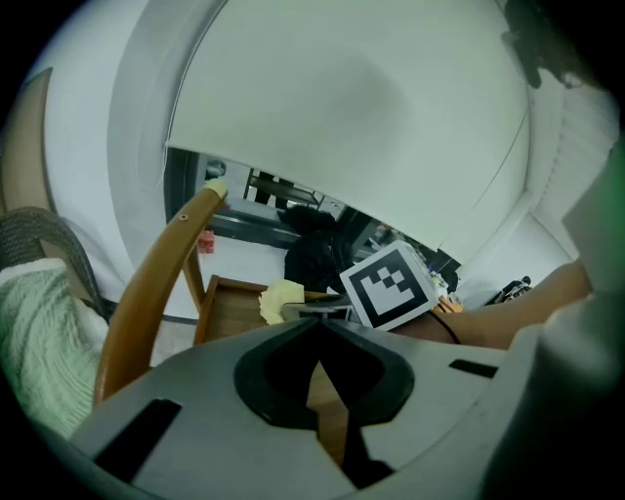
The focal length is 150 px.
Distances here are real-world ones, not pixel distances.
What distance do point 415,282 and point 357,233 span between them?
26.96 inches

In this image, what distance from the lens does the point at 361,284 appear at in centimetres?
12.4

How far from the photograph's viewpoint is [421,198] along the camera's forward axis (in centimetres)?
62.5

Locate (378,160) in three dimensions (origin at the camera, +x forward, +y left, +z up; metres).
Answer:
(0.458, -0.226, 0.310)

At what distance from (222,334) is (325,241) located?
571 mm

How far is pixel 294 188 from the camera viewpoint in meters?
1.38

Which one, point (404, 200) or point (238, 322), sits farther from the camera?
point (404, 200)

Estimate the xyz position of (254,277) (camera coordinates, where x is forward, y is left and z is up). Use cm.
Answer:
(54.1, 23.3, -11.7)

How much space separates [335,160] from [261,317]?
47.2 centimetres

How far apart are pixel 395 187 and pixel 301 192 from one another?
3.277 ft

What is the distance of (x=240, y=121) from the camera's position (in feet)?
0.97

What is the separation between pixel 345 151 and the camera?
419 millimetres

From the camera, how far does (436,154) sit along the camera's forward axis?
18.48 inches

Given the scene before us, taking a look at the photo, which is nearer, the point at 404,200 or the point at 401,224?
the point at 404,200

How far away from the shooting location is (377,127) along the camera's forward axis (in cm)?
37.6

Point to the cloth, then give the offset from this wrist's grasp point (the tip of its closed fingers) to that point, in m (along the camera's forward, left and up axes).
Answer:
(279, 299), offset (0.103, 0.061, -0.025)

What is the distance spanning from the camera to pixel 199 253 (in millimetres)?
482
